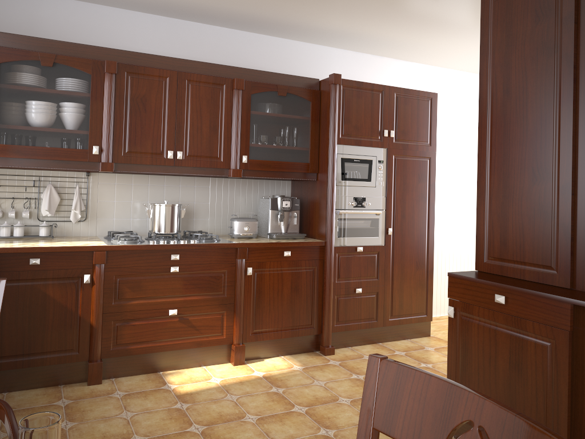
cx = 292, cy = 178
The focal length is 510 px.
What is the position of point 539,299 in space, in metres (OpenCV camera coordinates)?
(0.98, 0.48, 2.00)

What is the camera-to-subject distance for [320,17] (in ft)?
12.1

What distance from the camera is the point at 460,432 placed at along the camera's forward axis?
240 centimetres

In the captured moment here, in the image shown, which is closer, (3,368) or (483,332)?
(483,332)

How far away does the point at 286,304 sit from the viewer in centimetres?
357

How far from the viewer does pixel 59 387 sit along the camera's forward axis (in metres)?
2.89

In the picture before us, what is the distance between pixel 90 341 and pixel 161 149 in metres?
1.24

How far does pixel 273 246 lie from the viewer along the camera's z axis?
3477 millimetres

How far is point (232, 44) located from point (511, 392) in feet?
10.1

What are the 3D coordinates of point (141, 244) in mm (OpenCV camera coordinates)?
(-921, 401, 3078)

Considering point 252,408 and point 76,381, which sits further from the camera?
point 76,381

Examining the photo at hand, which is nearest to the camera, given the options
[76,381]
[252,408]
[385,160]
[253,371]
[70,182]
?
[252,408]

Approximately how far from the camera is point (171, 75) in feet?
10.9

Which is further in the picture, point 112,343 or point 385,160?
point 385,160

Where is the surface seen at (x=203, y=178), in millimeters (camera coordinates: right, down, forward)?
(-686, -8, 3899)

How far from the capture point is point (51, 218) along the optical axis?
342 cm

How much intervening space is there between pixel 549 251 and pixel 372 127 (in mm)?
1962

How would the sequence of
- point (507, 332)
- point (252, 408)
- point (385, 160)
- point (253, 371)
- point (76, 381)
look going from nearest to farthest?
point (507, 332) → point (252, 408) → point (76, 381) → point (253, 371) → point (385, 160)

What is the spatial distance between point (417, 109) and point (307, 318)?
1.88 meters

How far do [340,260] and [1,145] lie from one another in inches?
92.6

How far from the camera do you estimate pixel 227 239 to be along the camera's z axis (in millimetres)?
3556

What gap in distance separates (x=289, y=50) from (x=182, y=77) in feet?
3.94

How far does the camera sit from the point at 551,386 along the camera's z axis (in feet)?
6.39
